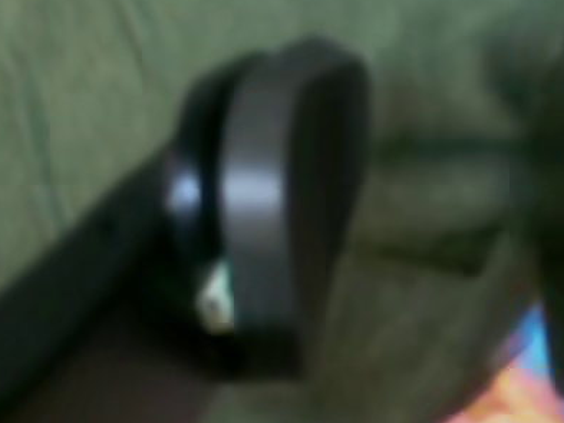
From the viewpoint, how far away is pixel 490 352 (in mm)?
185

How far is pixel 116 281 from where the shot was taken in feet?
0.265

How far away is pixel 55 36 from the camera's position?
300 mm

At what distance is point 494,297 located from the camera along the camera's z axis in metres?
0.180

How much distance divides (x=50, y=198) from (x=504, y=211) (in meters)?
0.189

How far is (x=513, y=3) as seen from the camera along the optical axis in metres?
0.175

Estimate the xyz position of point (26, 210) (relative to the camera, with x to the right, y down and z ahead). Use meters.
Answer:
(-0.095, -0.002, 0.323)

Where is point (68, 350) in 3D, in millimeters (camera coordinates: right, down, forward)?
(-18, 12, 73)

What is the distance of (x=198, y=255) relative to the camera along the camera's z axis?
0.092 meters

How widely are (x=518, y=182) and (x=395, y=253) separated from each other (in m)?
0.034

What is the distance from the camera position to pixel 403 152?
184 mm

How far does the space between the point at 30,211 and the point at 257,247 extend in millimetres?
247

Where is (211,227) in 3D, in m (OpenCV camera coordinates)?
(-0.007, 0.002, 0.092)

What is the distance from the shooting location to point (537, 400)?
18.0 centimetres

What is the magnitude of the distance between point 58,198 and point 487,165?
0.181 meters

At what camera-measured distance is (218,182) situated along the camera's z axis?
9.0 cm

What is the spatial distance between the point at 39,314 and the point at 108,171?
214 millimetres
